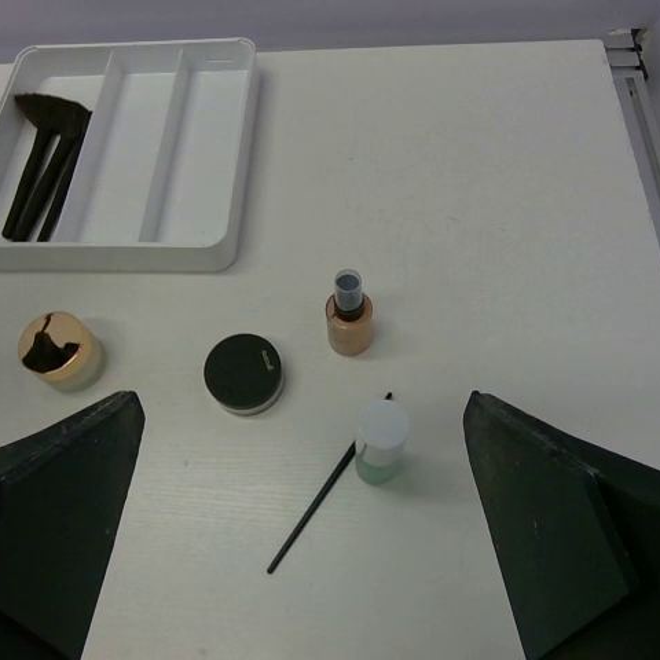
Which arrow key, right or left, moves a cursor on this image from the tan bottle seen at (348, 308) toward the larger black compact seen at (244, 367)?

left

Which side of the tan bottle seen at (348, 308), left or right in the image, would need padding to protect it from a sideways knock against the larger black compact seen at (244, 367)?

left

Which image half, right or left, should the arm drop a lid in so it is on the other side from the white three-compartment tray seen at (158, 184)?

right

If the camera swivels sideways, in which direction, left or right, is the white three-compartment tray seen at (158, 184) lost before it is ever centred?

right

